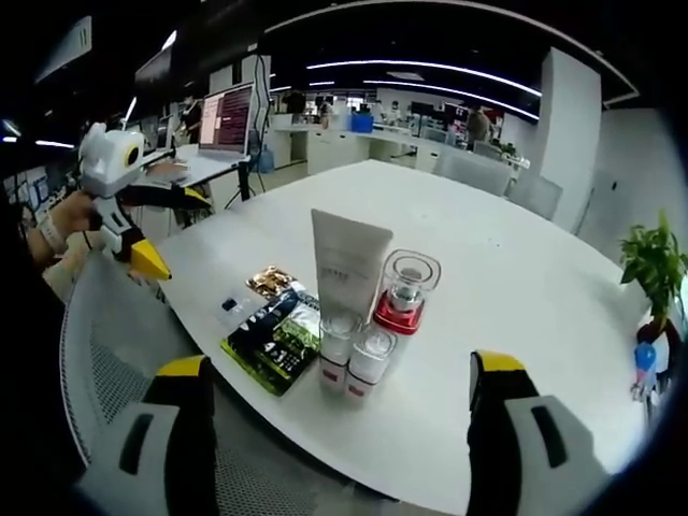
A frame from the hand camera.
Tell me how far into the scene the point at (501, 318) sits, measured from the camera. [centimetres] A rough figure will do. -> around 31 centimetres
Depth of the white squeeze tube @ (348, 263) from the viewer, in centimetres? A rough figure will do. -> around 16 centimetres
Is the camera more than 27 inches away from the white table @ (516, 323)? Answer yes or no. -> no
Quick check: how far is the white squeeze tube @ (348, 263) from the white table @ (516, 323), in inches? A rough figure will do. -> around 14 inches
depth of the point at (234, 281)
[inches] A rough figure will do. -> around 14 inches
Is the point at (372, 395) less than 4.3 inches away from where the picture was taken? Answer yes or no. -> no
